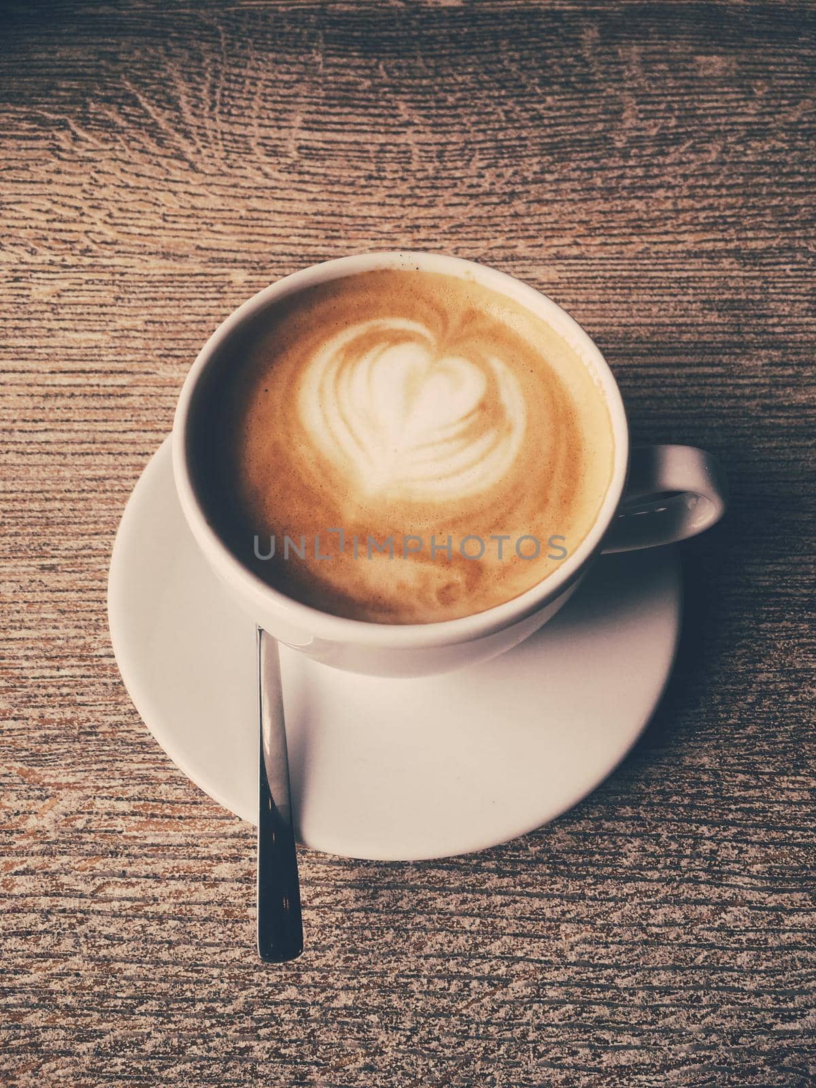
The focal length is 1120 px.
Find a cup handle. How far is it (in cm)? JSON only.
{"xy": [667, 498], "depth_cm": 29.3}
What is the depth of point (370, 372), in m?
0.296
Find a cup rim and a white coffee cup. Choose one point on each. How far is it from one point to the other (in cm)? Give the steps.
Cup rim: pixel (375, 629), depth ≈ 24.7 cm
White coffee cup: pixel (481, 636), depth ≈ 25.0 cm
Difference across the image ≈ 2.4 cm
Depth difference = 25.0 − 24.7 = 0.3 cm
Total distance = √(difference across the image² + depth difference²) = √(2.4² + 0.3²) = 2.4 cm
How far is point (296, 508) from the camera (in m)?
0.275
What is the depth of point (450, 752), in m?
0.276
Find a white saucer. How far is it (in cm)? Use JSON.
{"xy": [382, 725], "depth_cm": 28.0}
